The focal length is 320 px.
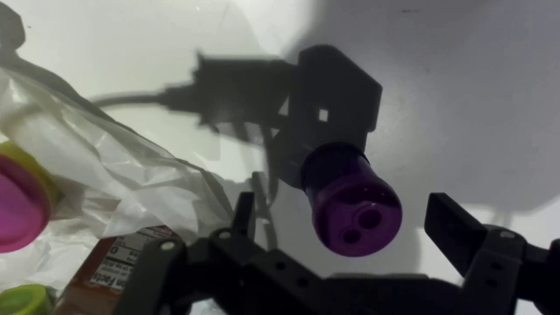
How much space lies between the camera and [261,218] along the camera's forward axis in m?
0.223

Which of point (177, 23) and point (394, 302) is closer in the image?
point (394, 302)

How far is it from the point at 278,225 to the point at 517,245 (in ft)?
0.476

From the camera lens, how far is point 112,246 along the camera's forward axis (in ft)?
0.555

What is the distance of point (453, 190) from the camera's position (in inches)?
8.86

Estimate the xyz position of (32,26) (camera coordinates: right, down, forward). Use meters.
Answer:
(-0.128, -0.068, 0.165)

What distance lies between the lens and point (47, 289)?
0.739 feet

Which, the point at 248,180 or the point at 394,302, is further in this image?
the point at 248,180

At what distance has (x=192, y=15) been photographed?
16.8 centimetres

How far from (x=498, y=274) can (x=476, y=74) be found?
145mm

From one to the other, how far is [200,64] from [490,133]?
7.36 inches

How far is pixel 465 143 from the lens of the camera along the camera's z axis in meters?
0.211

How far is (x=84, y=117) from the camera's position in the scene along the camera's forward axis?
161mm

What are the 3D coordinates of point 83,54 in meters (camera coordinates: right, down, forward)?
(-0.106, -0.056, 0.172)

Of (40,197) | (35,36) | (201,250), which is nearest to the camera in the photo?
(201,250)

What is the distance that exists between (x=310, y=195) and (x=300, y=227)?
0.051 m

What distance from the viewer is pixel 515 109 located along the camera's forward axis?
20.3 centimetres

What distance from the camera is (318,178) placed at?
0.178 metres

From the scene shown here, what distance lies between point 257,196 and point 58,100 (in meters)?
0.123

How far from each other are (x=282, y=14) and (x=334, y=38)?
32 millimetres

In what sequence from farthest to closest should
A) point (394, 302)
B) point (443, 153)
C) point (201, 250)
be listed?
point (443, 153)
point (201, 250)
point (394, 302)

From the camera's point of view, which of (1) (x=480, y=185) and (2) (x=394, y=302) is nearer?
(2) (x=394, y=302)

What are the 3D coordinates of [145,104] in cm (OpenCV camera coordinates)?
(-7.9, -3.2, 18.5)
